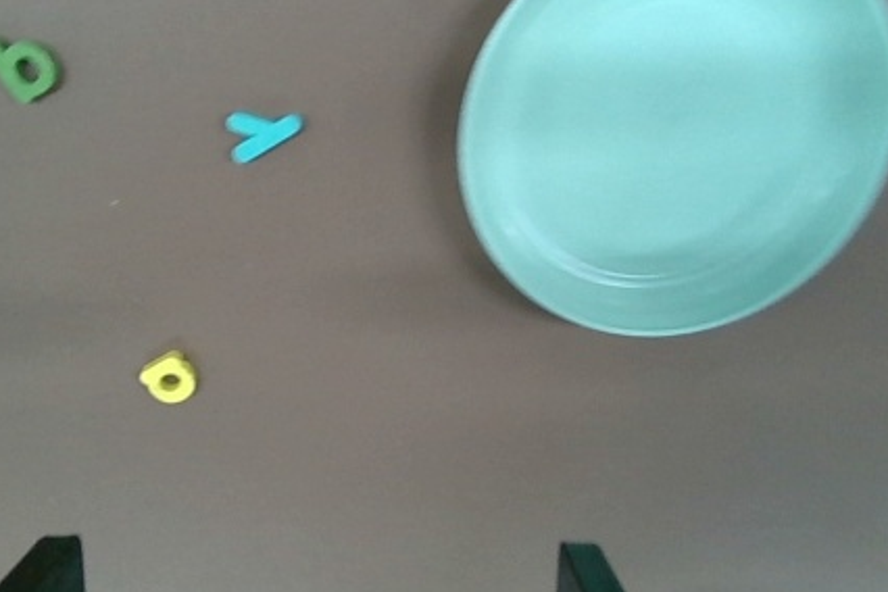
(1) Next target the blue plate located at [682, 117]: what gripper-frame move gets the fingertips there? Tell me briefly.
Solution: About 15.6 cm to the right, 10.4 cm up and 22.8 cm forward.
